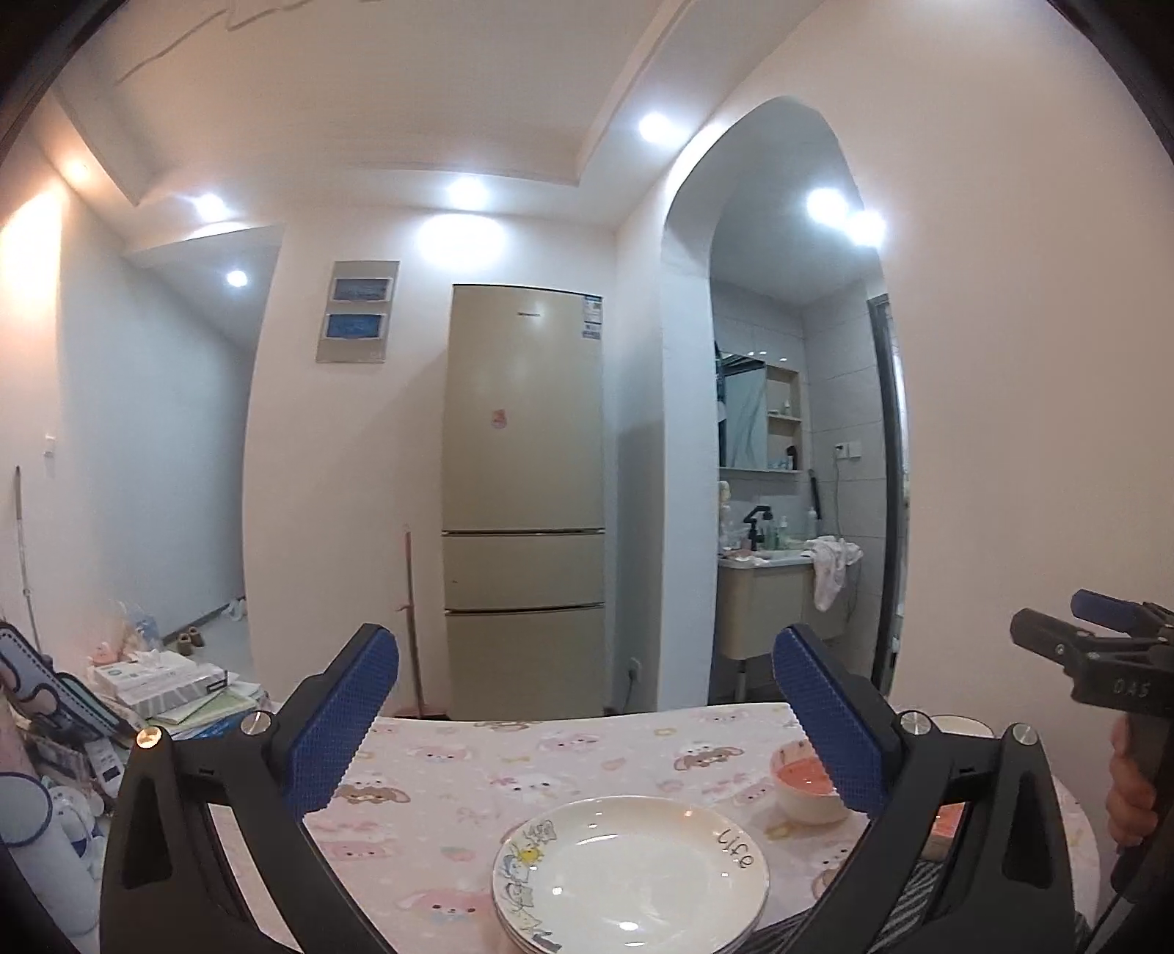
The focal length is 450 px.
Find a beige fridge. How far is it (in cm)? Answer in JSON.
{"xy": [523, 385], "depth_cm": 140.4}
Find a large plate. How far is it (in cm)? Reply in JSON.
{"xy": [625, 872], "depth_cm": 27.6}
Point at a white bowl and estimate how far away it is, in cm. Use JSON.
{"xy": [805, 796], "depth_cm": 30.3}
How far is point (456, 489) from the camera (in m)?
1.338
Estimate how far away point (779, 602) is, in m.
1.764
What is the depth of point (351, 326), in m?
1.685
